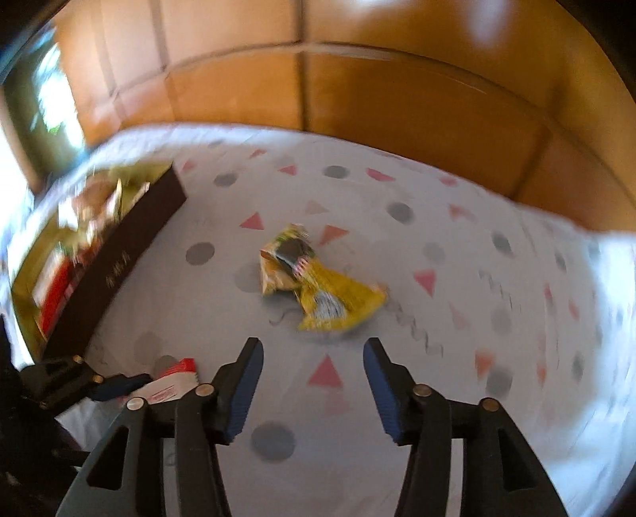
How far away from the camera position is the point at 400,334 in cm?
18.2

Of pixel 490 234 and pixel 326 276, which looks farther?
pixel 490 234

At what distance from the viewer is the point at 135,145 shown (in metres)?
0.432

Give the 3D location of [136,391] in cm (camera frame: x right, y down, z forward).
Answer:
(-13.9, 9.1, 14.1)

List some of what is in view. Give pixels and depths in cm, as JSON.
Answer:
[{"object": "crumpled yellow snack bag", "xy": [318, 286], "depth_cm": 17.4}]

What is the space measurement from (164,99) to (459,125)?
678 mm

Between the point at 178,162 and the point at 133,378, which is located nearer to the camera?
the point at 133,378

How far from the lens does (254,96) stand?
36.3 centimetres

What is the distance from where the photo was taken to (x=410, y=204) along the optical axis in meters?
0.261

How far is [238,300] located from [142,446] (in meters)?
0.157

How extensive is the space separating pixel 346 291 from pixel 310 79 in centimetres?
35.8

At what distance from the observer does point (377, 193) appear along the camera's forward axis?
10.69 inches

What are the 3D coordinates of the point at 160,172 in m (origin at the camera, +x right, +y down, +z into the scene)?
(-0.193, -0.134, 0.246)

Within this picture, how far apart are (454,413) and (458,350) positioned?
0.423 feet

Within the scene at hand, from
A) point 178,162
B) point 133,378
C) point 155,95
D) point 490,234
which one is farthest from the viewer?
point 155,95

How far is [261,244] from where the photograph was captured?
23.3 centimetres

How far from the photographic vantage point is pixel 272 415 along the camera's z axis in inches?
5.89

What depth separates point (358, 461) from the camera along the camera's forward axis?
0.426ft
